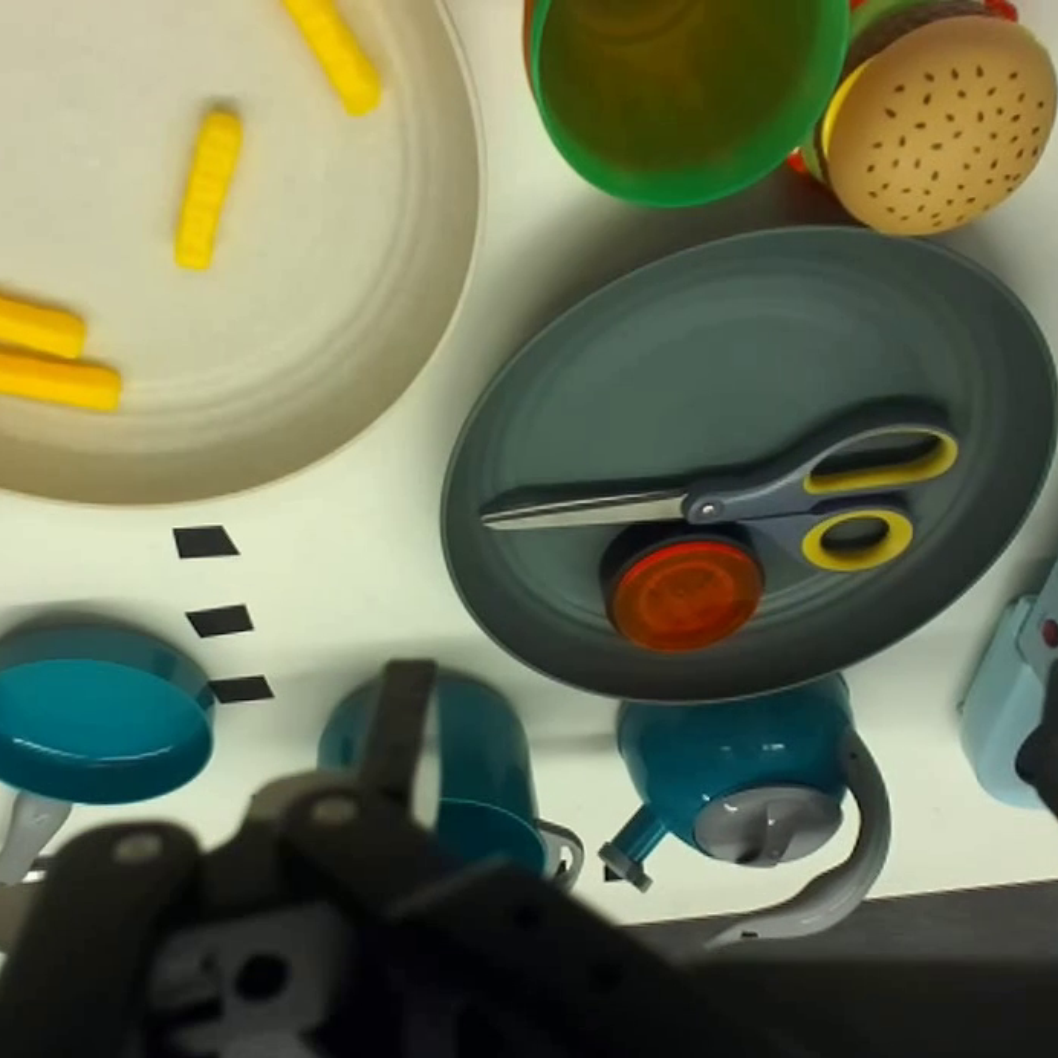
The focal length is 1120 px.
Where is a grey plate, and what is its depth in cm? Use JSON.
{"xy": [780, 326], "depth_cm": 42.9}
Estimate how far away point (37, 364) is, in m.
0.403
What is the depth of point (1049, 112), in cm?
33.0
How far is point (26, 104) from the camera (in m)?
0.348
